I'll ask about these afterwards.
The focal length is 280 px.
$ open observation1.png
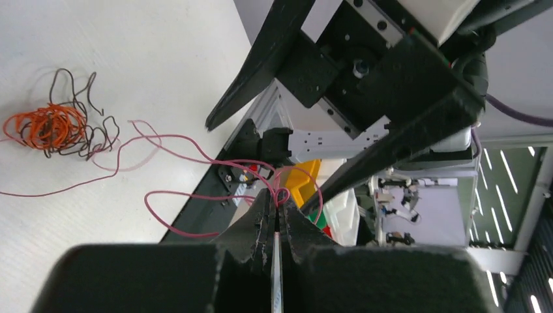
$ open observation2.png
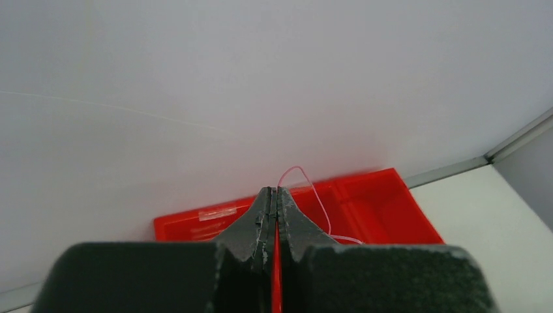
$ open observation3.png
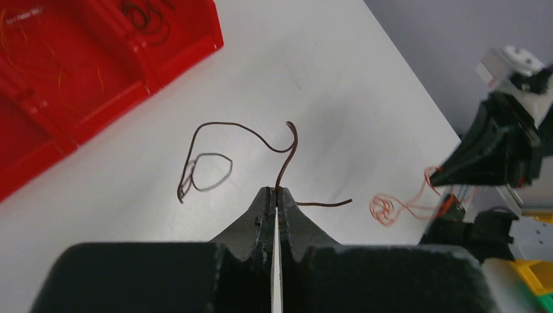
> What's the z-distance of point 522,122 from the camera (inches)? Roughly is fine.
11
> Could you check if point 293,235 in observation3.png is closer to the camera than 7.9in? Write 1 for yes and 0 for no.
1
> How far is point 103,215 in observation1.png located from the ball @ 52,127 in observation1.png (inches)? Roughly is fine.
5
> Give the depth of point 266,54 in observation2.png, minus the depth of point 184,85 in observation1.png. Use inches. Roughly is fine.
-13
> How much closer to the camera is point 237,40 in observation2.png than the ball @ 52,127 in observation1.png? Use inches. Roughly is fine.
4
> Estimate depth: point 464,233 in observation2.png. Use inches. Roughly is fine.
20
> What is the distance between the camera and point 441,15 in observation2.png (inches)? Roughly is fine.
9
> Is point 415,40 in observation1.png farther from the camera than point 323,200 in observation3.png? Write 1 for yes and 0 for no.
0
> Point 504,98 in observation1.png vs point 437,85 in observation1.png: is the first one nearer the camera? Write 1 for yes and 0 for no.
0
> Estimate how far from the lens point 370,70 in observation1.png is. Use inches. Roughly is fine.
8
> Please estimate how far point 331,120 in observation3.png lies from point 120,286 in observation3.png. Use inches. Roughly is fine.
21
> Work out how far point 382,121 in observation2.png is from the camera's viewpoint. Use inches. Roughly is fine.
13
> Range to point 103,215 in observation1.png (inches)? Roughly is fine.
15
